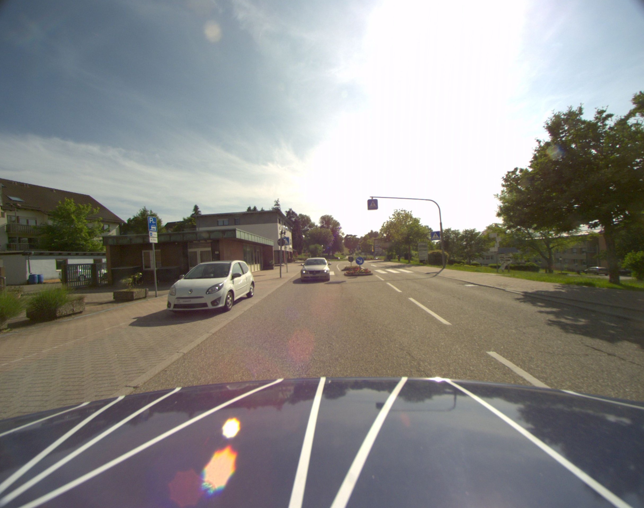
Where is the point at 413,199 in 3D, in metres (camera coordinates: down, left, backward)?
(-4.48, -7.56, -19.92)

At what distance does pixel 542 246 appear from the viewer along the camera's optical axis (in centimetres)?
4464

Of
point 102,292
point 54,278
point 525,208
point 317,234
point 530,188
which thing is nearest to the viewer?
point 530,188

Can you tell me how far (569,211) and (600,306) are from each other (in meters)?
4.26

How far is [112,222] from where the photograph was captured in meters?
42.1

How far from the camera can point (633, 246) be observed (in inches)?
1214

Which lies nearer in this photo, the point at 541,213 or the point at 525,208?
the point at 541,213

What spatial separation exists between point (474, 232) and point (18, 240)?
72.6 meters

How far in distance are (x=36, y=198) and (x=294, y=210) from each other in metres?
53.1

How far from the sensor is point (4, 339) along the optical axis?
5.50 m

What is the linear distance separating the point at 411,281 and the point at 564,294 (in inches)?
248

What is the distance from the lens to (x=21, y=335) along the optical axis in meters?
5.83

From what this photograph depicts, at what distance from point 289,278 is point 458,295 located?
36.3 feet

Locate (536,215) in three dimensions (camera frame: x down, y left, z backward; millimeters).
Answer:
(-1467, -8188, -9177)

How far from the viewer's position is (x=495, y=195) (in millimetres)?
47740

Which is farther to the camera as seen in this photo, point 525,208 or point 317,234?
point 317,234

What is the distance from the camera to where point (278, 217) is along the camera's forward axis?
40586 mm

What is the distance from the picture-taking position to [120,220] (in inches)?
1705

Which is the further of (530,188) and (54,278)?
(54,278)

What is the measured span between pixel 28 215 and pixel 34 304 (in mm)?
41942

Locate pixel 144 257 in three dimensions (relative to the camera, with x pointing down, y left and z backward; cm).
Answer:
(26, 1306, -1779)

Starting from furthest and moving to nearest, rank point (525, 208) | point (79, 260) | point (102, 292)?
1. point (79, 260)
2. point (102, 292)
3. point (525, 208)

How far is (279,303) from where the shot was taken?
8738 millimetres
